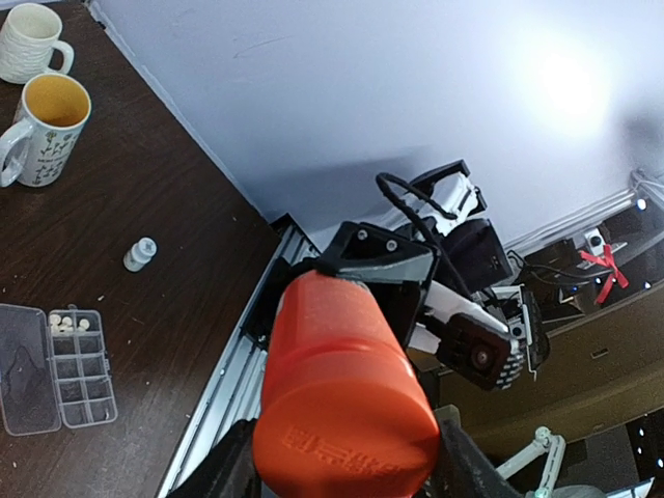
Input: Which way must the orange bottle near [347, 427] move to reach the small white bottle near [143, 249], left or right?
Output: Left.
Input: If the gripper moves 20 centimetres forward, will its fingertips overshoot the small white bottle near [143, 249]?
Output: No.
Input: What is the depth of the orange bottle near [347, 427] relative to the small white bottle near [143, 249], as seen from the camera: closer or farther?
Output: Closer.
